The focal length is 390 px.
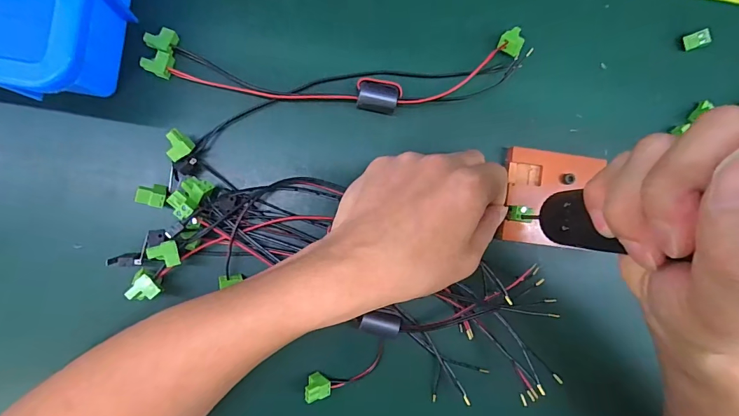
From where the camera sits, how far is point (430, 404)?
0.302 metres

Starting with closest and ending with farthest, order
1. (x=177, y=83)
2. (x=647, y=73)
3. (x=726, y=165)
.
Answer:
(x=726, y=165) < (x=177, y=83) < (x=647, y=73)

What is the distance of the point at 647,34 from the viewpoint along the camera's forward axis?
0.325 m

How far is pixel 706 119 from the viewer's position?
15.1cm

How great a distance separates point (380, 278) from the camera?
8.76 inches

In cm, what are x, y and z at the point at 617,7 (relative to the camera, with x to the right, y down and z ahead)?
(19.8, -16.0, 32.1)

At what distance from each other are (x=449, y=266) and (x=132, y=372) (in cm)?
18.5

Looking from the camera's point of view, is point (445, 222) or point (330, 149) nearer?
point (445, 222)

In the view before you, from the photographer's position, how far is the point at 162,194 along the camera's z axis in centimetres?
27.0

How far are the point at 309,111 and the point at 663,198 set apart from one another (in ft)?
0.733

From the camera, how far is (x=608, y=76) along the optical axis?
32.5 cm

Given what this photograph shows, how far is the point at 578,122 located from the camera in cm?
32.2

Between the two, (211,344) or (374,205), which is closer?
(211,344)

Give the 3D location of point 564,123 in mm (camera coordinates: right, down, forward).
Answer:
(157, -68, 321)

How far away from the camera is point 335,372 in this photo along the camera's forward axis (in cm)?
29.9

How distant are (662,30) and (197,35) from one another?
36.5cm

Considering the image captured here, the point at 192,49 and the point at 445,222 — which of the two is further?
the point at 192,49

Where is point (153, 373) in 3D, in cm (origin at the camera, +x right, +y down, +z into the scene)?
(-11.7, 8.9, 20.9)

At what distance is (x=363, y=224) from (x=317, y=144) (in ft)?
0.293

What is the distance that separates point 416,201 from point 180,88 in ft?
0.645

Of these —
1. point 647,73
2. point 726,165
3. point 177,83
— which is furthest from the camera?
point 647,73

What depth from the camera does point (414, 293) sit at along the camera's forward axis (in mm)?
229

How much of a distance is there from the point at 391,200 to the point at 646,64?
25.7cm
